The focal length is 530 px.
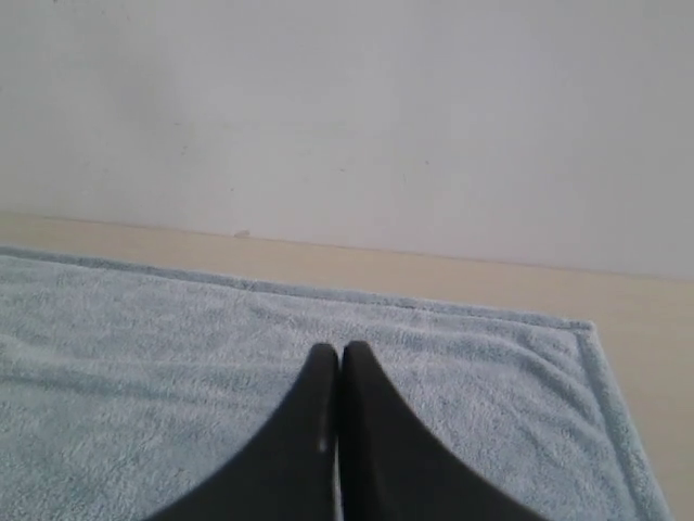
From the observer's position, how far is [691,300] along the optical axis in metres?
0.619

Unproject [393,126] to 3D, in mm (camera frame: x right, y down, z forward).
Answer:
(55, -128, 618)

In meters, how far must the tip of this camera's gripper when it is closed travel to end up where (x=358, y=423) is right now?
0.036

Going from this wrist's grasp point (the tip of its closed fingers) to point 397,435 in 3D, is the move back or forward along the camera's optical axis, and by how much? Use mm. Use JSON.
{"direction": "back", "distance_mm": 41}

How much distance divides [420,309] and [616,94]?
0.311m

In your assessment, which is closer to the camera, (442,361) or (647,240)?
(442,361)

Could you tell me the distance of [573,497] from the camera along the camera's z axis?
14.14 inches

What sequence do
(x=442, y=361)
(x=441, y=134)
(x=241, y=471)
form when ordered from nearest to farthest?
1. (x=241, y=471)
2. (x=442, y=361)
3. (x=441, y=134)

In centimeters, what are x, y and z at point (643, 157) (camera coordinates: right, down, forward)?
(33.5, -8.9, 60.6)

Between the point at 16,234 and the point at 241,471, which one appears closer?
the point at 241,471

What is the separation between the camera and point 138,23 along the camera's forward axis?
0.592 metres

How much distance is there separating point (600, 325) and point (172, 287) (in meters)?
0.457

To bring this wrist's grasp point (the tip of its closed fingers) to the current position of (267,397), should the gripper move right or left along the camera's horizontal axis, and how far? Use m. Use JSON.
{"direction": "left", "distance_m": 0.063}

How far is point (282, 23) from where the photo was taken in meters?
0.576

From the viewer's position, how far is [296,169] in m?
0.658

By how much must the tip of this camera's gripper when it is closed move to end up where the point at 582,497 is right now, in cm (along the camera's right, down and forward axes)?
(15.9, 14.2, 23.9)

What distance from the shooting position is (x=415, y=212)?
0.668 metres

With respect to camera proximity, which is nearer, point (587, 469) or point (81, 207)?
point (587, 469)

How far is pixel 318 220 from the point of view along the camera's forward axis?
690 mm

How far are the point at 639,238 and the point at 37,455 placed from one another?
65.0cm

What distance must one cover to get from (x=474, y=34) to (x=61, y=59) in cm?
46.6

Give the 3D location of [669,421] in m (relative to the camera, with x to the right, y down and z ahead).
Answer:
(0.258, 0.147, 0.429)

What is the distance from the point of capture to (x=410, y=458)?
0.073 meters

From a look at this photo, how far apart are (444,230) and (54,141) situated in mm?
501

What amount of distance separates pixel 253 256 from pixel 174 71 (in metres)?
0.235

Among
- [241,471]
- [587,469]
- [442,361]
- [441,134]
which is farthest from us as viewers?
[441,134]

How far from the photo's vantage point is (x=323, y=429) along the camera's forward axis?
0.081 meters
